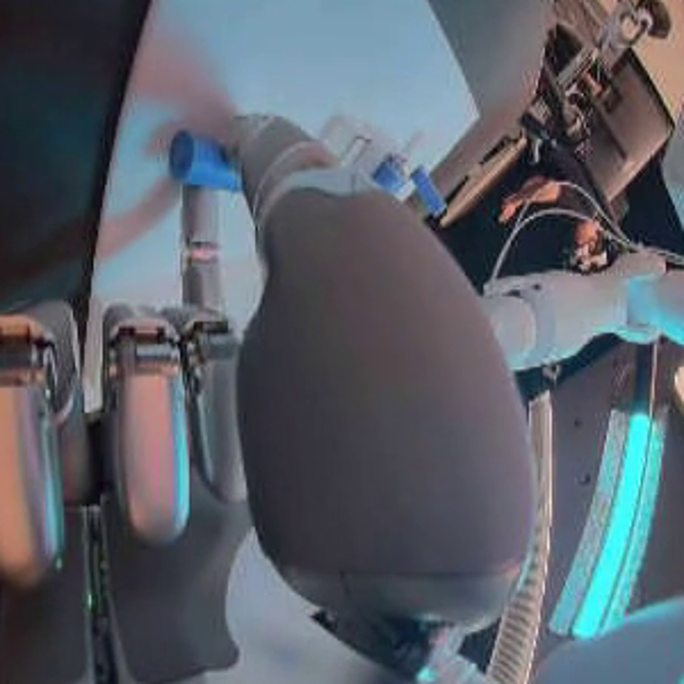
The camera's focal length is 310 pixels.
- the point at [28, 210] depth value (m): 0.063
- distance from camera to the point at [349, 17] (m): 0.092
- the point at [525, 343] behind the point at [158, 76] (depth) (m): 0.361
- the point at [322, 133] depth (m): 0.145
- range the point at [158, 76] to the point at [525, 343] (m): 0.488
